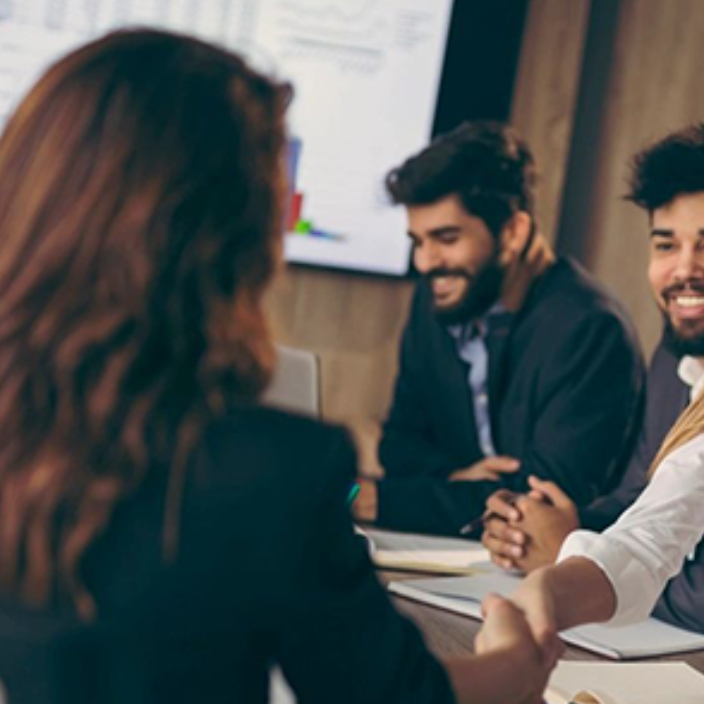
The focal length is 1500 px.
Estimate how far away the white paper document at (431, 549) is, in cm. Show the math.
Edges: (369, 549), (490, 561)
Physical span ≈ 15.6 cm
Span in the image = √((490 - 369)² + (561 - 549)²) = 122 px
Distance from the camera = focal length · physical span / span in the image = 1500 · 15.6 / 122 = 191.8 cm
